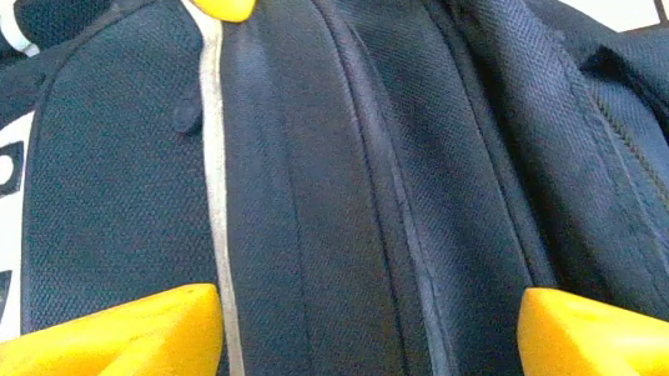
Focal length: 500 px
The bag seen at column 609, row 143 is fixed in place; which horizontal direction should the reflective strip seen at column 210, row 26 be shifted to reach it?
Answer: right
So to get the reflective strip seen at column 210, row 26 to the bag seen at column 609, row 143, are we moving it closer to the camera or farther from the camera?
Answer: closer
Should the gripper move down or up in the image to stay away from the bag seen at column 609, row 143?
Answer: down
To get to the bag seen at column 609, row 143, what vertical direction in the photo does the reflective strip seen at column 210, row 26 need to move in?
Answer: down
